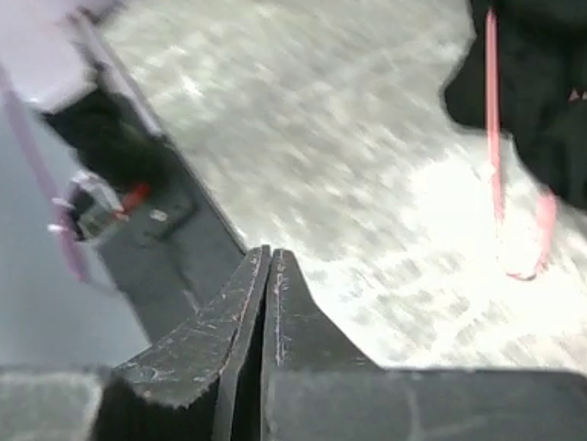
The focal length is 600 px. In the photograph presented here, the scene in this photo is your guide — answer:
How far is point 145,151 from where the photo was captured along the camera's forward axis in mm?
609

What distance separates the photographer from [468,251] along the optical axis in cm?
47.4

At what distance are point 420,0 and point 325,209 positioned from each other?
0.231m

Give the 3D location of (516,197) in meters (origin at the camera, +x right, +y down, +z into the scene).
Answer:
(0.176, -0.018, 0.473)

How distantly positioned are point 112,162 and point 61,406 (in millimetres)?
571

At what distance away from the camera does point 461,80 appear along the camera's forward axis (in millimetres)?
506

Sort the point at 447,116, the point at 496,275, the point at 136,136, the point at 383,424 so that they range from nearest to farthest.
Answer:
the point at 383,424
the point at 496,275
the point at 447,116
the point at 136,136

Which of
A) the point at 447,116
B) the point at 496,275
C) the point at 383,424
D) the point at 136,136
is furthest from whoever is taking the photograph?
the point at 136,136

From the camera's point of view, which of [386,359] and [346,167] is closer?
[386,359]

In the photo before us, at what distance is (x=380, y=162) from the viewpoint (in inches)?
20.99

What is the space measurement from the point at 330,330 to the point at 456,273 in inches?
15.67

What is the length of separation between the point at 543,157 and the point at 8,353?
0.543 metres

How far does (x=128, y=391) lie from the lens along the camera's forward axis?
0.038m

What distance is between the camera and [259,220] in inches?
22.14

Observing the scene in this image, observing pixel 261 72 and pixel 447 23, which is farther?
pixel 261 72

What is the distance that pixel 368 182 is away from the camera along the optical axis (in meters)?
0.531

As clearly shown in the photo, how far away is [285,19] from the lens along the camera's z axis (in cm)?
64.0

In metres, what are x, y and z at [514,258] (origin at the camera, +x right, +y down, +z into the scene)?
(0.168, 0.029, 0.458)

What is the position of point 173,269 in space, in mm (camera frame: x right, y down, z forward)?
(-115, 46, 576)

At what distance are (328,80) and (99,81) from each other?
21.7cm

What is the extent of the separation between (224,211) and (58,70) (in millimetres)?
196

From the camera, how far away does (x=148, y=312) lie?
1.866 ft

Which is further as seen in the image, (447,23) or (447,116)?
(447,23)
